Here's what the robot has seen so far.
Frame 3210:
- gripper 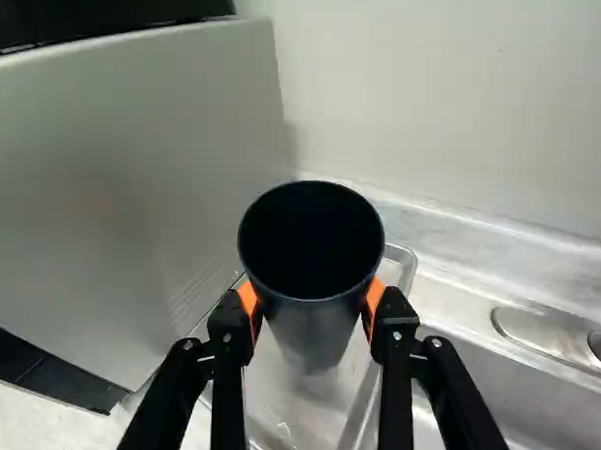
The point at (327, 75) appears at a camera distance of 13.6 inches.
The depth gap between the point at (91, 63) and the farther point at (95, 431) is 3.6 inches.
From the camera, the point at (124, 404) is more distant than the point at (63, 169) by 4.4 inches.
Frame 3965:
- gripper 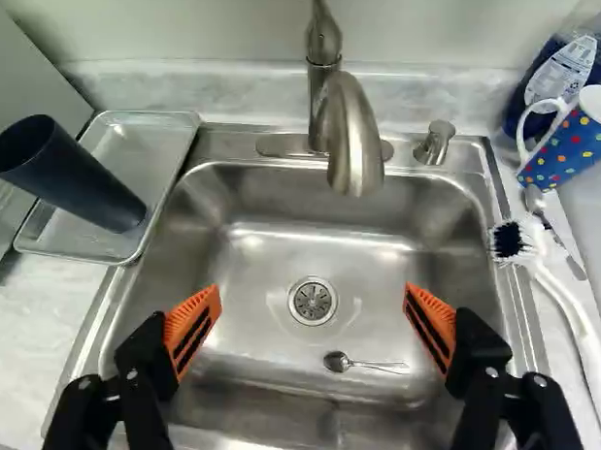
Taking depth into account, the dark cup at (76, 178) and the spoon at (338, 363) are 20.4 inches apart.
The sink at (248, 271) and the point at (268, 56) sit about 17.3 inches from each other.
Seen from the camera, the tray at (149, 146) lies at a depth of 19.4 inches.
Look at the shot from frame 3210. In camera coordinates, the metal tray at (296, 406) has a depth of 9.9 inches.
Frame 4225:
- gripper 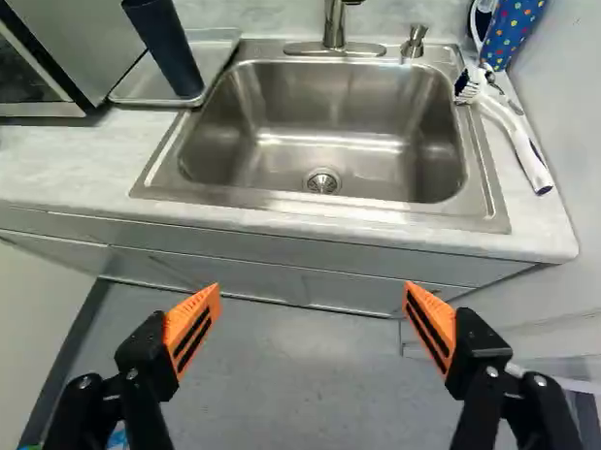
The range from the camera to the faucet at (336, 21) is 21.1 inches.
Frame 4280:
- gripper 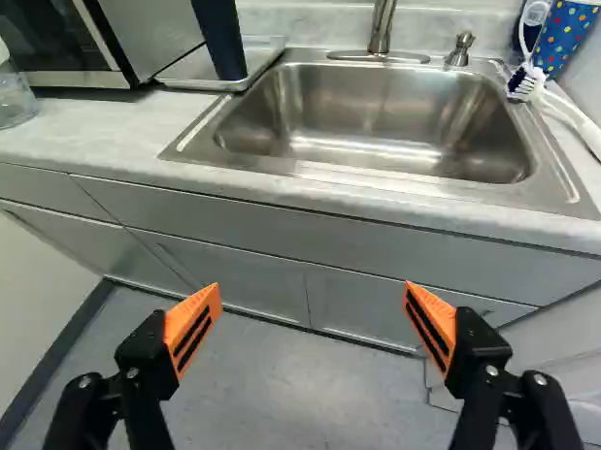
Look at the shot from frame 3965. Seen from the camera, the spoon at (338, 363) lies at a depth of 18.0 inches.
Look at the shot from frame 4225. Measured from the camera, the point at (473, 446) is 2.8 inches away.
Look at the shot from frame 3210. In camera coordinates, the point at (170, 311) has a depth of 10.4 inches.
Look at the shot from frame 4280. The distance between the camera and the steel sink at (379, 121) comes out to 26.5 inches.
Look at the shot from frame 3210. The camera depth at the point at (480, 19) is 9.2 inches.
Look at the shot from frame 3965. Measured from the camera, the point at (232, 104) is 19.2 inches away.
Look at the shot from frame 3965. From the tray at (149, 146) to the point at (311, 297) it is 18.6 inches.
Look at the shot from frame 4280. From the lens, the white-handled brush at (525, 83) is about 16.0 inches away.
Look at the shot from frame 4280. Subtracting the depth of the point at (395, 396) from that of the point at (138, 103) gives -12.2 inches.
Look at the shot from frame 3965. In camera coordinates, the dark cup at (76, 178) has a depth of 11.7 inches.
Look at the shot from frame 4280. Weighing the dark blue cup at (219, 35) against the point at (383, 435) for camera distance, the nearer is the dark blue cup at (219, 35).
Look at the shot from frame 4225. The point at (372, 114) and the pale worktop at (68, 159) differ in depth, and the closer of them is the pale worktop at (68, 159).
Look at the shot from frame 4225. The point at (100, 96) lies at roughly 20.6 inches from the camera.
